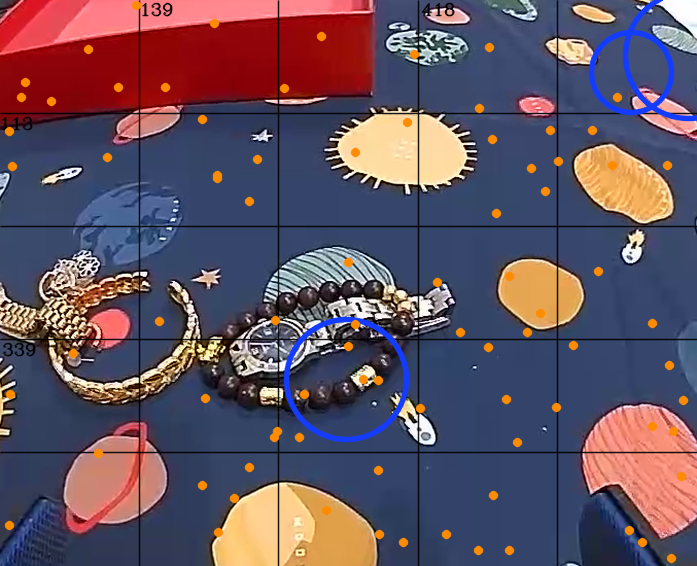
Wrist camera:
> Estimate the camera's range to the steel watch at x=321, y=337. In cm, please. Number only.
22.3
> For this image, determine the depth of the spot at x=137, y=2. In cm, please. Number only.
46.3
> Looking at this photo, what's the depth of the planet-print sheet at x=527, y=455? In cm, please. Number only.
19.2
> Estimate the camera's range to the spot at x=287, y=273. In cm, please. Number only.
25.0
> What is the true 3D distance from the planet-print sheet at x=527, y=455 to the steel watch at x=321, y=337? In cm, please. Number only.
8.2
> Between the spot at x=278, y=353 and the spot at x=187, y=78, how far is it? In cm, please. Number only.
18.3
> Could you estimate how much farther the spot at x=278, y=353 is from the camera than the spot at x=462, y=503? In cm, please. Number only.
3.5
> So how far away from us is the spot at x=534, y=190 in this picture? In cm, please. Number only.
28.1
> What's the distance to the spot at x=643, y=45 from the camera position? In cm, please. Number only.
40.2
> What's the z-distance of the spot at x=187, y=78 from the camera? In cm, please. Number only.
32.3
